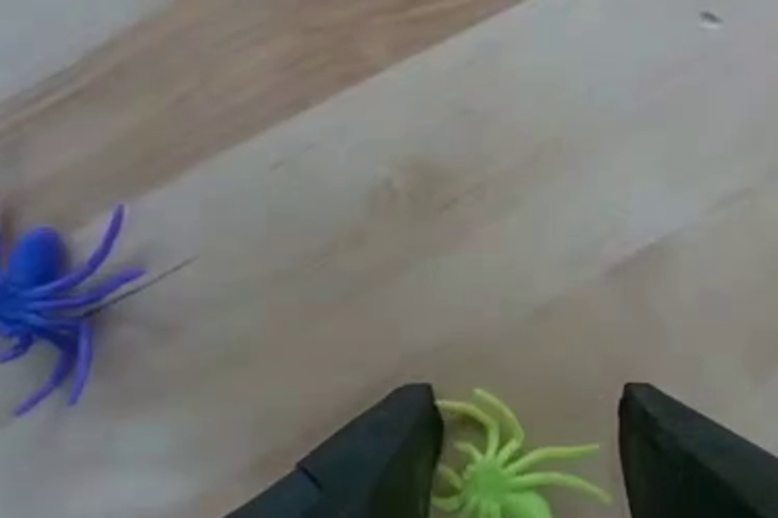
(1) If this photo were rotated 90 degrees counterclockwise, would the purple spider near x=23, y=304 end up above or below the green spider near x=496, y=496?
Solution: below
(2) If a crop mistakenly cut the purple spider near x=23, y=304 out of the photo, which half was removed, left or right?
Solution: left
